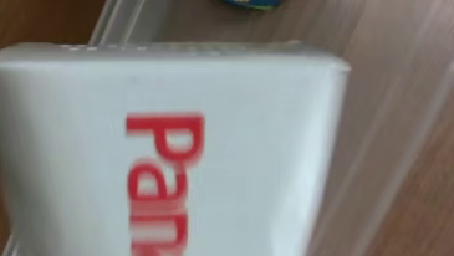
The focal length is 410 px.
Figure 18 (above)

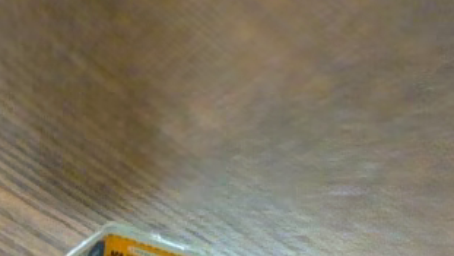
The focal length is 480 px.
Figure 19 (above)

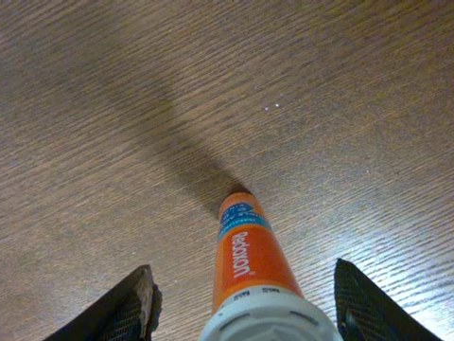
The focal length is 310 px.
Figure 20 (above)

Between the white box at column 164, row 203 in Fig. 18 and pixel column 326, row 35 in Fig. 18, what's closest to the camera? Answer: The white box at column 164, row 203 in Fig. 18
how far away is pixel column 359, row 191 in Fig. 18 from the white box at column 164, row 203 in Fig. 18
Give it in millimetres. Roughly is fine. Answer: 236mm
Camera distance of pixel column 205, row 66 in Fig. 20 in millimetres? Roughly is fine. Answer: 186mm
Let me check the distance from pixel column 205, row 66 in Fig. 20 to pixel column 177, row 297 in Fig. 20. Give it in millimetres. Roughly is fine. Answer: 150mm
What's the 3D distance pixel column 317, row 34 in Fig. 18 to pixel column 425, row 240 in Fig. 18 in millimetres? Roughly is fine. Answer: 151mm
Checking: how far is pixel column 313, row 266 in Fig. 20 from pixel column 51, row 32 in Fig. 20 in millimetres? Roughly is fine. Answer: 220mm
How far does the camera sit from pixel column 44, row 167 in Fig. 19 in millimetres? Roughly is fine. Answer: 119mm
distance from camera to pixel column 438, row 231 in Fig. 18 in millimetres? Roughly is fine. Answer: 280mm
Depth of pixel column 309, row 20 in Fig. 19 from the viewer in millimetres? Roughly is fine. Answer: 125mm
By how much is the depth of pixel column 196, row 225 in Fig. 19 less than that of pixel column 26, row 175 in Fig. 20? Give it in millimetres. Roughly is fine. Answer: 61mm
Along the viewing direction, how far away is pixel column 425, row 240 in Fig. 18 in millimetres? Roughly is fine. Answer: 280mm
